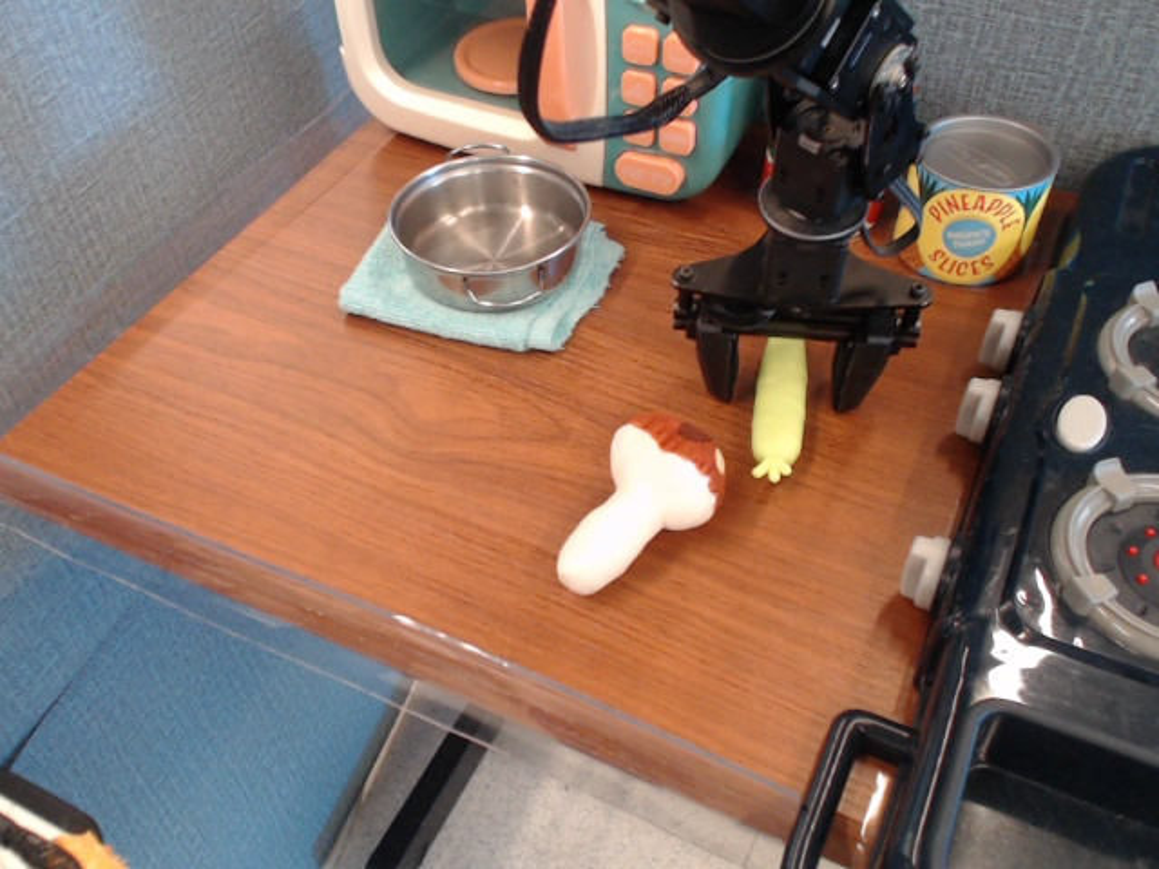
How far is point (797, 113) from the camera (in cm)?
38.6
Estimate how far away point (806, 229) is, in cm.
40.0
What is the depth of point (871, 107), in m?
0.349
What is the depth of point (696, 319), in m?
0.465
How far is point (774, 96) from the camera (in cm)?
38.0
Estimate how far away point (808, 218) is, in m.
0.402
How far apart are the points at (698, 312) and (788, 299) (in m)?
0.042
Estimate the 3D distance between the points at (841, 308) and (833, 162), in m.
0.079
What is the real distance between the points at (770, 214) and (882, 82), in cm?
7.2
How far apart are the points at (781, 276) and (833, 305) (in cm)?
2.7
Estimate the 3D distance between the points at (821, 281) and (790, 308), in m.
0.018
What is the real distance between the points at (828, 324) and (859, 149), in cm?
9.6
